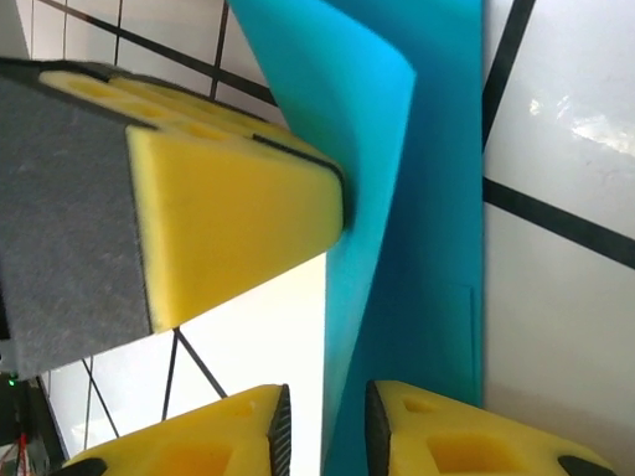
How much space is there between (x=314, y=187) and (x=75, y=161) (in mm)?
41

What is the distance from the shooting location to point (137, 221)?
0.261 ft

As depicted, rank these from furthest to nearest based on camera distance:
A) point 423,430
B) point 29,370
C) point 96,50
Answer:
point 96,50 → point 29,370 → point 423,430

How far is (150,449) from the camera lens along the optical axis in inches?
2.69

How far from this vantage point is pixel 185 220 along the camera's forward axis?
0.080 metres

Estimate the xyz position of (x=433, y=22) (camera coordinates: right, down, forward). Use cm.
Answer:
(2.2, -4.0, 9.1)

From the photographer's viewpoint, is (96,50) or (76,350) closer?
(76,350)

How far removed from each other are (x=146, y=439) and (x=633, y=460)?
0.071m

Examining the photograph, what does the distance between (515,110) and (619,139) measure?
17 millimetres

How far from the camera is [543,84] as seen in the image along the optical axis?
7.8 centimetres

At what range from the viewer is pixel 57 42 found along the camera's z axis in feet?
1.026

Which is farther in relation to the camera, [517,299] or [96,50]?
[96,50]

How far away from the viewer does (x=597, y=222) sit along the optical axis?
7.3 cm

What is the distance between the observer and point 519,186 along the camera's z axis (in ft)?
0.271

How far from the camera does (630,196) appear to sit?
70 millimetres

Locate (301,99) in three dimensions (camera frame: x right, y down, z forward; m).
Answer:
(-0.004, -0.033, 0.115)

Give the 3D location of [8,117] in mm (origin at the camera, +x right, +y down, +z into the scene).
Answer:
(-52, -20, 81)

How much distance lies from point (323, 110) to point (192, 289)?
0.050 meters

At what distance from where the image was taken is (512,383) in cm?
8.6

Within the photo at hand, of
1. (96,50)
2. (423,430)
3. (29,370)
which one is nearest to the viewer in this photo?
(423,430)

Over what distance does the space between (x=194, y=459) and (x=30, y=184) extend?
5.3 cm

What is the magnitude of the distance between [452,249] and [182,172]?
0.165 feet
